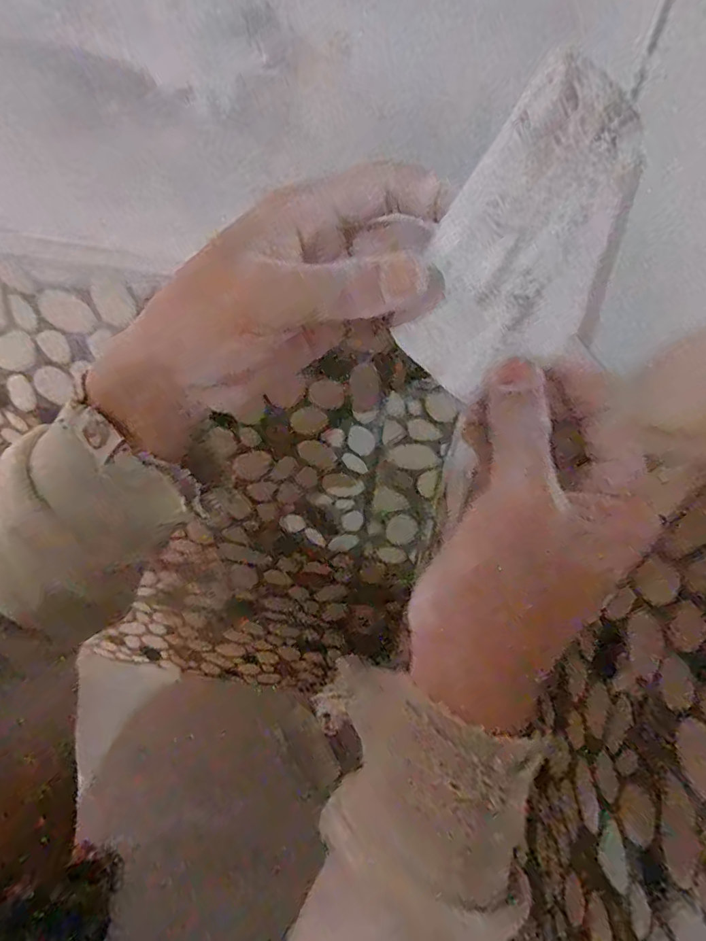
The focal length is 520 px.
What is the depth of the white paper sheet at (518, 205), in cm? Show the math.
Endpoints: (601, 69), (462, 400)
Real size: about 11.7 cm
Size in the image = sqrt((601 - 462)^2 + (400 - 69)^2) = 359 px
Depth = focal length * real size / size in the image = 520 * 11.7 / 359 = 16.9 cm
